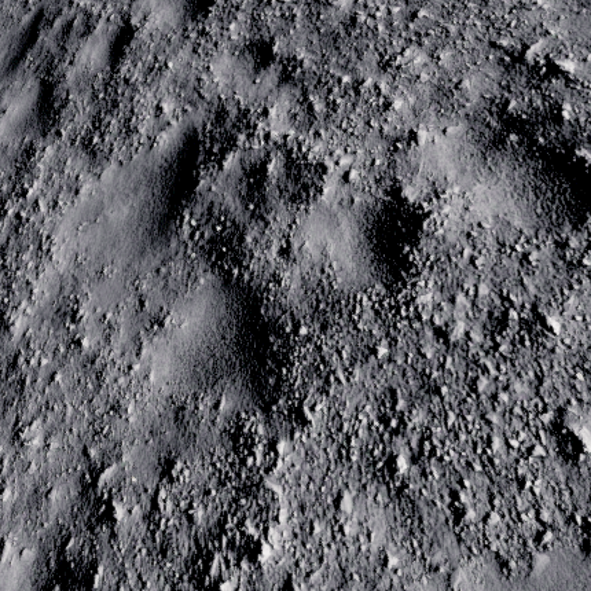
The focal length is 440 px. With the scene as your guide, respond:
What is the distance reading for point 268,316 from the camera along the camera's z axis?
301cm

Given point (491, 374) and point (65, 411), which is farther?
point (65, 411)

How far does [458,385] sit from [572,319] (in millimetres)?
670

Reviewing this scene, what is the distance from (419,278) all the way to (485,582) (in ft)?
5.12

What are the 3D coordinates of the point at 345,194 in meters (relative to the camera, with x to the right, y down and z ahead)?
(0.34, -0.73, 3.17)

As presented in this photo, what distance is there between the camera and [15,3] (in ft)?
20.2

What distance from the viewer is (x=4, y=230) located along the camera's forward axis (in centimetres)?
429

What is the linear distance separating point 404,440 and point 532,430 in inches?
24.1

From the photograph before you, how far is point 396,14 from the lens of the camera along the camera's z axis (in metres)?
3.64

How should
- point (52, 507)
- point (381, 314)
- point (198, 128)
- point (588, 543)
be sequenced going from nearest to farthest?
point (588, 543) → point (381, 314) → point (52, 507) → point (198, 128)

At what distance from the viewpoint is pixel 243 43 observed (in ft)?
13.5

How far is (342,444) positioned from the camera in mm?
2565

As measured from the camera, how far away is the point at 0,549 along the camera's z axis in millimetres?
2985

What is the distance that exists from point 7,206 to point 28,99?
1621 millimetres

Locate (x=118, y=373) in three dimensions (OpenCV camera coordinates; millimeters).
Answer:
(-1343, 583, 3221)

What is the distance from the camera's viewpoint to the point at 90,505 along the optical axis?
2896 millimetres

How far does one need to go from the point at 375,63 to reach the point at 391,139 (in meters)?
0.78

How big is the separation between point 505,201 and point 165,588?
10.1 feet

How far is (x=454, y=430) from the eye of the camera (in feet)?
7.96

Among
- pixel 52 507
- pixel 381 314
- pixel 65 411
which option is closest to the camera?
pixel 381 314

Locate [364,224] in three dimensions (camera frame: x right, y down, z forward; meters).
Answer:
(0.46, -0.49, 3.04)

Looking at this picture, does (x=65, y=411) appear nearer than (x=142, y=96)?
Yes

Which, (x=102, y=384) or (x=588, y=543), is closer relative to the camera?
(x=588, y=543)
